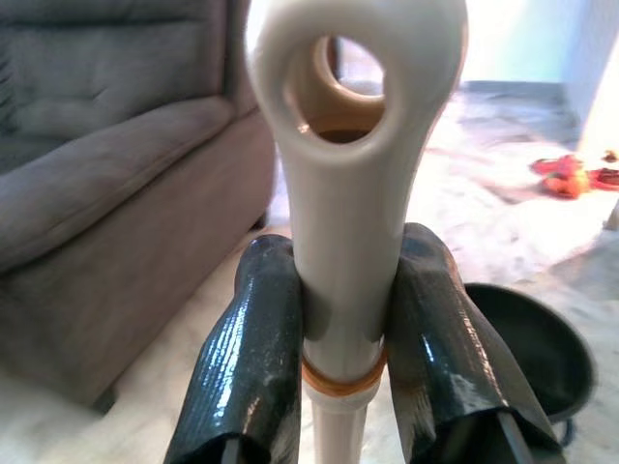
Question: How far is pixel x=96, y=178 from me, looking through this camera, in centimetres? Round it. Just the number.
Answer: 77

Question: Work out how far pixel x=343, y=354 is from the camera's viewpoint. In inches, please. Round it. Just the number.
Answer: 4

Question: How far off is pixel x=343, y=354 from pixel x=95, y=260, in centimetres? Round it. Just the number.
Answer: 81

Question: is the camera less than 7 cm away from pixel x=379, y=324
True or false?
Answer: false

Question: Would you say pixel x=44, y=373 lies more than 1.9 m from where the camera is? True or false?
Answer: false

